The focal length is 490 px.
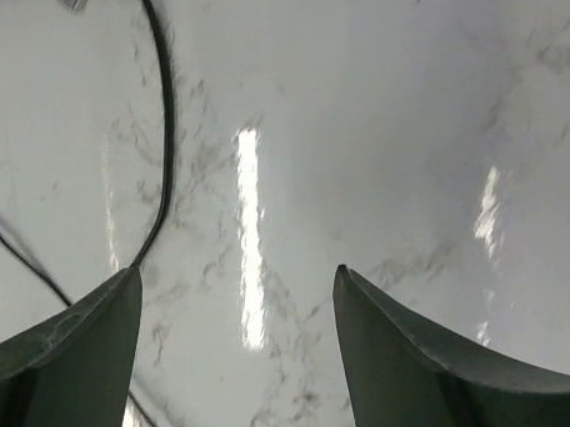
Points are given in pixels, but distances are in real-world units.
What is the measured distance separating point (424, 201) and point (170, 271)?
120 millimetres

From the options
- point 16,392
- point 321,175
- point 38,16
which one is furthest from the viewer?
point 38,16

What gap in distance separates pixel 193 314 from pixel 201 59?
0.119m

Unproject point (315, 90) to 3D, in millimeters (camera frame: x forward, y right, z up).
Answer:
(194, 12, 49)

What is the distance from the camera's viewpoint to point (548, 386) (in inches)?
2.59

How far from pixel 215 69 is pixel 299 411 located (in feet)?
0.526

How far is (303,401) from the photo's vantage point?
0.229m

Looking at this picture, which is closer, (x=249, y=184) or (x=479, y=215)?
(x=479, y=215)

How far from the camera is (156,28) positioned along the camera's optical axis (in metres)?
0.205

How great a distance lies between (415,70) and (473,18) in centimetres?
2.5

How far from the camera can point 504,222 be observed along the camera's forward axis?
18.7 centimetres

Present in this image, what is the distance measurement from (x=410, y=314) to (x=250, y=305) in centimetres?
12.7

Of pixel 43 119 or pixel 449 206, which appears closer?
pixel 449 206

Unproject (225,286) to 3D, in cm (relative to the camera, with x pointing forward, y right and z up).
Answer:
(22.6, -2.8, -3.4)

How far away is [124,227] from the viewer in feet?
0.771

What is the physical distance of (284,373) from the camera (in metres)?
0.228

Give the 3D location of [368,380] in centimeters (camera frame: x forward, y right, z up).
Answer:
(11.2, 1.9, -3.8)

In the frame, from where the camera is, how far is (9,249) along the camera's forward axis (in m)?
0.261

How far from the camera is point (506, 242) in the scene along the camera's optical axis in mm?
188

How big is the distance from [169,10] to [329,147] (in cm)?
9.0

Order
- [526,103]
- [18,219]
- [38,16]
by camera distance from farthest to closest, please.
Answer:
[18,219]
[38,16]
[526,103]

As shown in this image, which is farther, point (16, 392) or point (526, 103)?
point (526, 103)

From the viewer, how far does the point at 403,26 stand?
18.1cm
